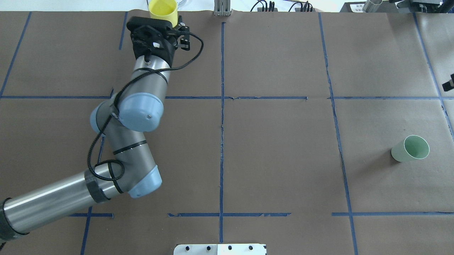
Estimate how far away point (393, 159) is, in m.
0.820
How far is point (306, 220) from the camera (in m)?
0.753
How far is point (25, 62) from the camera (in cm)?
93.7
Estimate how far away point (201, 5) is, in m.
1.195
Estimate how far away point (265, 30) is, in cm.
101.0
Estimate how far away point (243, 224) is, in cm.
74.3
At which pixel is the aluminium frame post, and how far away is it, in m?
(222, 7), 0.993 m
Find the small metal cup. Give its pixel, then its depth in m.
(370, 6), 1.074 m
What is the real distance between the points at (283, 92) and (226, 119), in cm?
23.2
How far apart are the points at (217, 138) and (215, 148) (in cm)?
3.8
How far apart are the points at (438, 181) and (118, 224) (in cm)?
101.1
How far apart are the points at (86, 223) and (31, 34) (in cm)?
78.8
